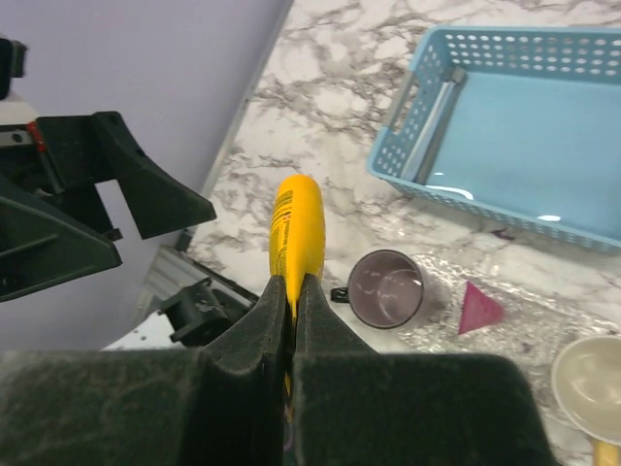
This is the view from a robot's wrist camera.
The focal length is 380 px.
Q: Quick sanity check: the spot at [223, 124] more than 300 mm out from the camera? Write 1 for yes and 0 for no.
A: 1
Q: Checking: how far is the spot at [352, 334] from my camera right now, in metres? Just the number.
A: 0.088
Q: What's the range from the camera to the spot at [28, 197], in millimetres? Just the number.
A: 195
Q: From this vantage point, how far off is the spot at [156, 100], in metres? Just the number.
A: 0.682
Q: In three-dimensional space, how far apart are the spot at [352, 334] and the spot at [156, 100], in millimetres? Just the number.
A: 714
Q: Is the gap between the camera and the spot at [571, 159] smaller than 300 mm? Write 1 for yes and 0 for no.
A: 0
